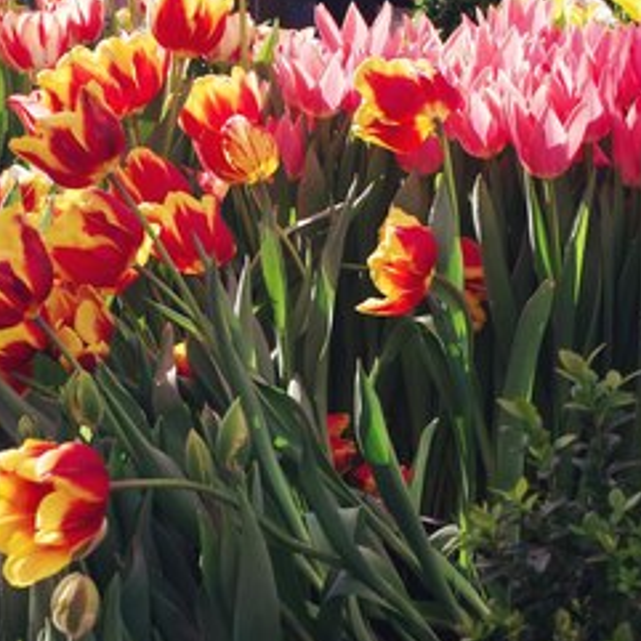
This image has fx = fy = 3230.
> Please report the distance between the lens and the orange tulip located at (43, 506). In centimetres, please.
143.2
